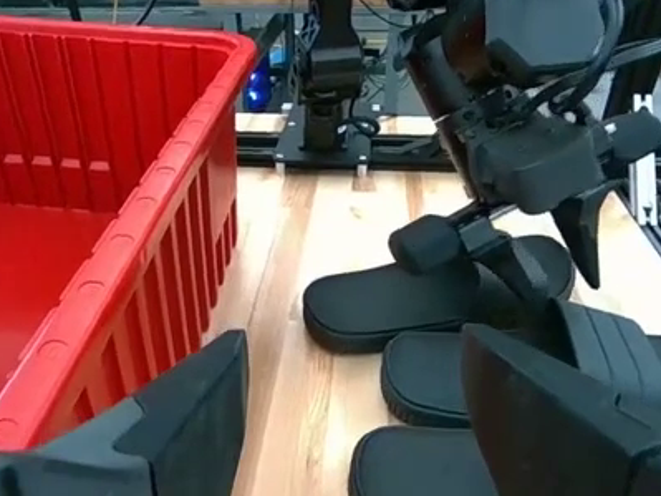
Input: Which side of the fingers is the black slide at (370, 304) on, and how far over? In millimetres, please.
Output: Best guess: 40 mm to the right.
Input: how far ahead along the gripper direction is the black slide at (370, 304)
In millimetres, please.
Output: Around 322 mm to go.
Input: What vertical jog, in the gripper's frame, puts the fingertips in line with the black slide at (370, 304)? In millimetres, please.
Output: It's 138 mm down in the gripper's frame.
